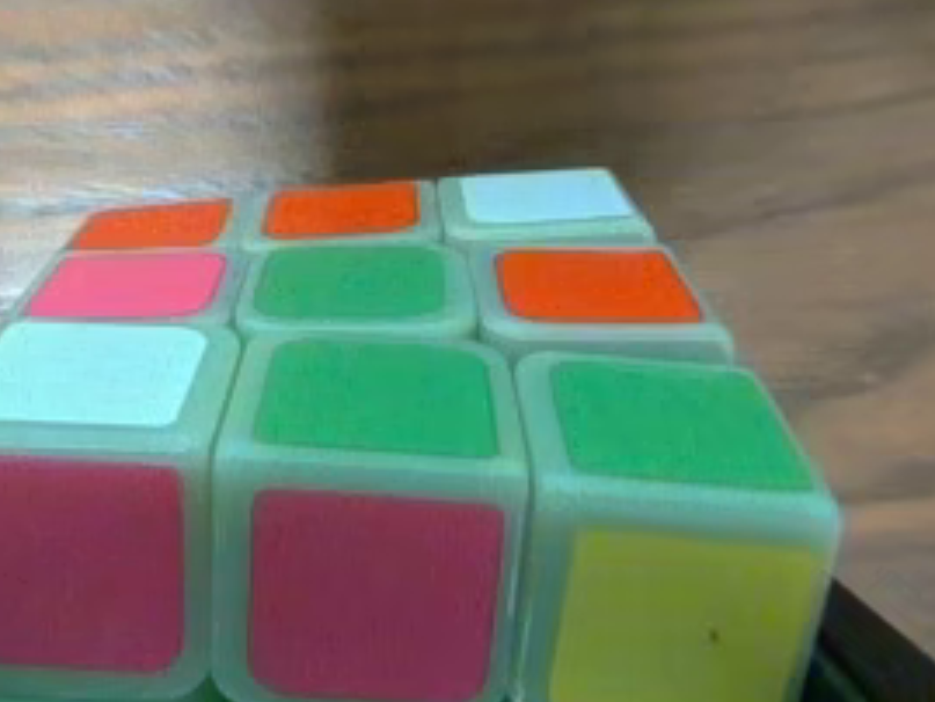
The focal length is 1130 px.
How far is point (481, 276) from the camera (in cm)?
9.7
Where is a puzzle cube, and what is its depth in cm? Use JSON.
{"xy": [60, 450], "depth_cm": 7.2}
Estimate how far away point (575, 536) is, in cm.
7.0
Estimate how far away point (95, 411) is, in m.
0.076
